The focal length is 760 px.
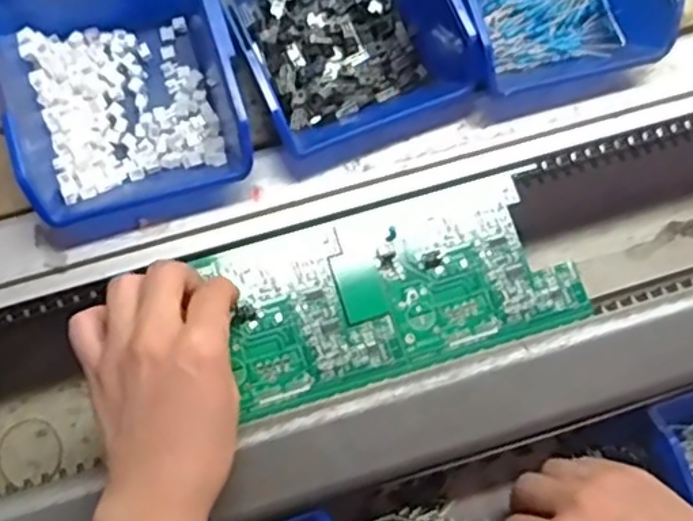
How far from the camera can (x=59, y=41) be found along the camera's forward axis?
1.442 feet

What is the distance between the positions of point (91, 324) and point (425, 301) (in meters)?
0.180

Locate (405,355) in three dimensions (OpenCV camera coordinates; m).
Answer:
(0.032, 0.053, 0.423)

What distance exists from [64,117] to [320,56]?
15.1cm

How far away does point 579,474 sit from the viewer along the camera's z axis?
398 mm

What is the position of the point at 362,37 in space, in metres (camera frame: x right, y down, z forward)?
(0.009, -0.132, 0.461)

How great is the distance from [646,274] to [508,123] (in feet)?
0.593

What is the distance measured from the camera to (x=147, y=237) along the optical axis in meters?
0.423

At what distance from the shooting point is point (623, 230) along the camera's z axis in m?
0.570

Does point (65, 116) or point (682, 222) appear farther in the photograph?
point (682, 222)

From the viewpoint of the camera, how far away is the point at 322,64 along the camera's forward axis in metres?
0.455

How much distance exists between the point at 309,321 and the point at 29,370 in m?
0.216

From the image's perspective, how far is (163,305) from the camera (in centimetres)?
35.7

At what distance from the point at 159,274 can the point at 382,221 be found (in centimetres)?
13.6

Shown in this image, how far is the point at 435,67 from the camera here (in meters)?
0.459

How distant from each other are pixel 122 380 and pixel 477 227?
21.6 centimetres

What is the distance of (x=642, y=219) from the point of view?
573 millimetres

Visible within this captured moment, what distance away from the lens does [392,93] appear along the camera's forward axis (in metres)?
0.450

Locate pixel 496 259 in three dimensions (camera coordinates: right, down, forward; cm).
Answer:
(8.6, 0.0, 44.0)
